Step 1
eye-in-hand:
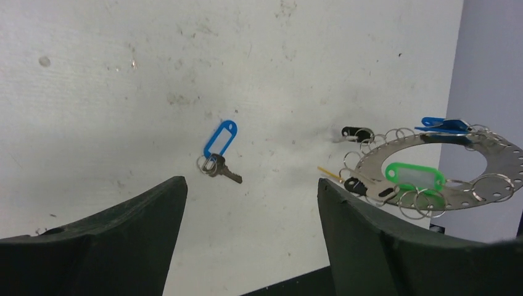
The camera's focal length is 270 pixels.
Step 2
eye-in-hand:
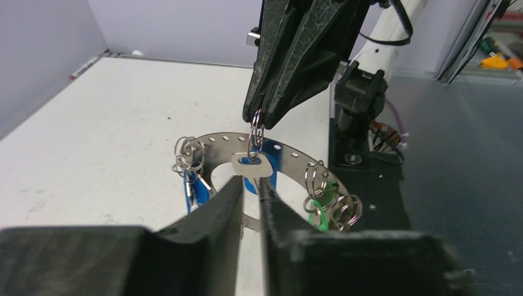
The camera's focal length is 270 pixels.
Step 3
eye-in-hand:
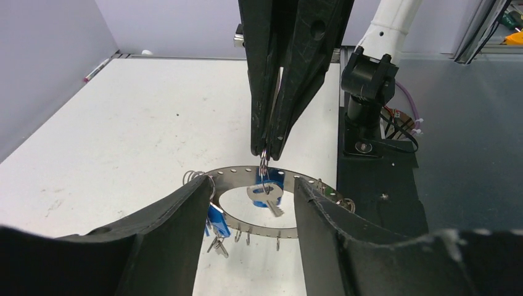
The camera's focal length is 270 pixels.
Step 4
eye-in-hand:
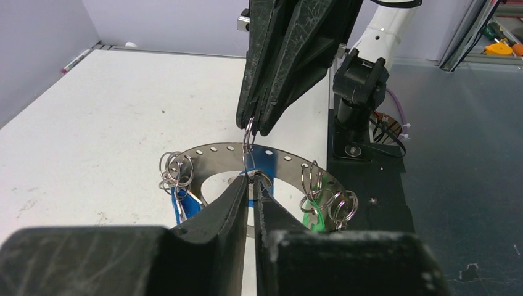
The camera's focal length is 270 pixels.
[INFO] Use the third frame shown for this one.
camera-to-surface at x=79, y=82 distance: 78.1 cm
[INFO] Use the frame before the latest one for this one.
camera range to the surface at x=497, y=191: 42.1 cm
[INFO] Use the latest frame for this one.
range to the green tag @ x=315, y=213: 17.1 cm
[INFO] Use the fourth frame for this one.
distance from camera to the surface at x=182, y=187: 17.4 cm
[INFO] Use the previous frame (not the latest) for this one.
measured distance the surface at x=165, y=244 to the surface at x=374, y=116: 50.4 cm
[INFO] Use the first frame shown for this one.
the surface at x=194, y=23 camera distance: 25.4 cm
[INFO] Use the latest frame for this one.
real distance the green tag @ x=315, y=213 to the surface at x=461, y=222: 36.9 cm
